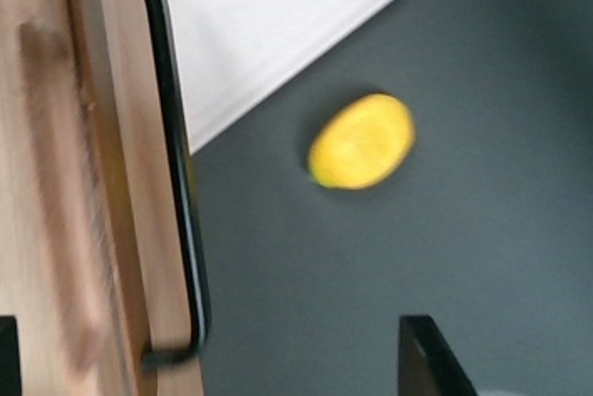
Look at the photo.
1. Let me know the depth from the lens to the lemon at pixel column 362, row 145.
Around 46.9 centimetres.
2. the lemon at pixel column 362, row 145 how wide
It measures about 5.8 centimetres.
